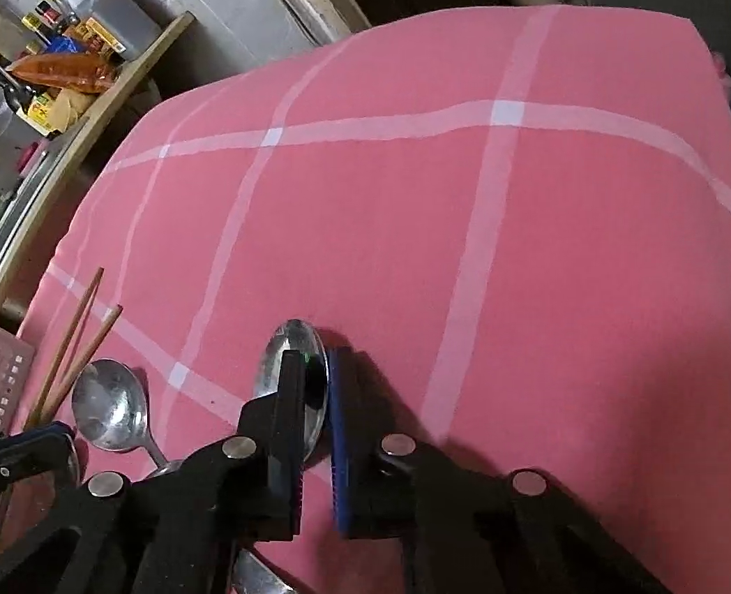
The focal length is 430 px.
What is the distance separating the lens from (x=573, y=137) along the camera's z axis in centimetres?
9.1

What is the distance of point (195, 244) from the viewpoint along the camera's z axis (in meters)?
0.174

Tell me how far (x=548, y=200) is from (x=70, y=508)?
114 mm

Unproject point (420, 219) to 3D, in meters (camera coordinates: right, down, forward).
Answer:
(0.015, -0.020, 0.111)

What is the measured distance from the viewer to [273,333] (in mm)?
124

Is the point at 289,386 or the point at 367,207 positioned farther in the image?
the point at 367,207

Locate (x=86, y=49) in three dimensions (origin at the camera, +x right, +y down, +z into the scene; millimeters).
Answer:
(-559, -499, 630)

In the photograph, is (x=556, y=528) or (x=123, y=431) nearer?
(x=556, y=528)

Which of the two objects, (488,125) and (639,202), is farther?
(488,125)

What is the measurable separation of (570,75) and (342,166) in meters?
0.078

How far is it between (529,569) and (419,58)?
153 mm

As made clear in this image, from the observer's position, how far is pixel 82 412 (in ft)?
0.527

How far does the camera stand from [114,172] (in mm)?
291

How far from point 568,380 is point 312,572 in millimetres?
76

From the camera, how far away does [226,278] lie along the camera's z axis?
15.4cm

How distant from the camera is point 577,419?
0.075m

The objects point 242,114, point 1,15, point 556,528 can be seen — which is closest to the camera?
point 556,528

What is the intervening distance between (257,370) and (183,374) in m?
0.045

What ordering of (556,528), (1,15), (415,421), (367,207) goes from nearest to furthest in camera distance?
(556,528) < (415,421) < (367,207) < (1,15)

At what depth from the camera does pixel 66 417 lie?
0.646 ft

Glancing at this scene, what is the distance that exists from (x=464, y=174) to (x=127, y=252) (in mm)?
197

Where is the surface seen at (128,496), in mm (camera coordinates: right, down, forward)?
(-40, 37, 62)

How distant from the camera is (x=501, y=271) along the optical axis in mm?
93
